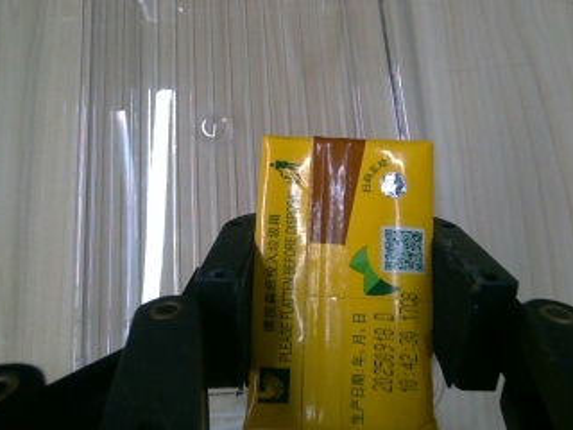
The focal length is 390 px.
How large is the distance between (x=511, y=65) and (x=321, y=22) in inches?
4.35

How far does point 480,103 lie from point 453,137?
2.6cm

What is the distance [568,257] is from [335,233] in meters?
0.18

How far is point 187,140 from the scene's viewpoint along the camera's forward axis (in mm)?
213

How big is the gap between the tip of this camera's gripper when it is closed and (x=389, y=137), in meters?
0.12

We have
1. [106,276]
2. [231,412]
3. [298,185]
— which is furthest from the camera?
[106,276]

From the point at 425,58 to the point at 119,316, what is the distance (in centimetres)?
21.5

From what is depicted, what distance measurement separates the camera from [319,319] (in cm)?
7.1

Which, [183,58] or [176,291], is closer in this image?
[176,291]

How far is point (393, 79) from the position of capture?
21.6 centimetres

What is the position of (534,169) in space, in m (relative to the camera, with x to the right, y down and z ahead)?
(0.132, -0.024, 0.202)

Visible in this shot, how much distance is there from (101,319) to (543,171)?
0.24 meters

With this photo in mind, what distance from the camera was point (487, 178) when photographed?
0.664 feet

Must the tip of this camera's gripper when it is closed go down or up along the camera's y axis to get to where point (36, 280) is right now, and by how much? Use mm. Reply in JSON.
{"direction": "down", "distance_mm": 27}

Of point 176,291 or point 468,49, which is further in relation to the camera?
point 468,49

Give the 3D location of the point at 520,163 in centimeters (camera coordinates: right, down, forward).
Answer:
(12.5, -2.7, 20.3)

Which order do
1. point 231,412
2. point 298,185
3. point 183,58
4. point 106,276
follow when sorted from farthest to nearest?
point 183,58 → point 106,276 → point 231,412 → point 298,185

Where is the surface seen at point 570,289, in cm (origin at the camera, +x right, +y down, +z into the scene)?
(14.2, 3.7, 18.9)

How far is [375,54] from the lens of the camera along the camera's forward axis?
219mm

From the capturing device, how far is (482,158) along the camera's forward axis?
0.20 meters

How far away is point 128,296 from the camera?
19.8 cm

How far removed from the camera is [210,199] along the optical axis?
206 mm

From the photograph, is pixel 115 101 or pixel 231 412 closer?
pixel 231 412

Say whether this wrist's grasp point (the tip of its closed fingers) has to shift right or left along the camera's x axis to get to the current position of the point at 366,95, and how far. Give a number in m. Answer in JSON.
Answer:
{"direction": "right", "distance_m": 0.032}

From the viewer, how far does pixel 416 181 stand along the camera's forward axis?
0.07 metres

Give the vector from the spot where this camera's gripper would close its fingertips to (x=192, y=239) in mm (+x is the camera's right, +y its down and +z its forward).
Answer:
(-61, 6, 90)
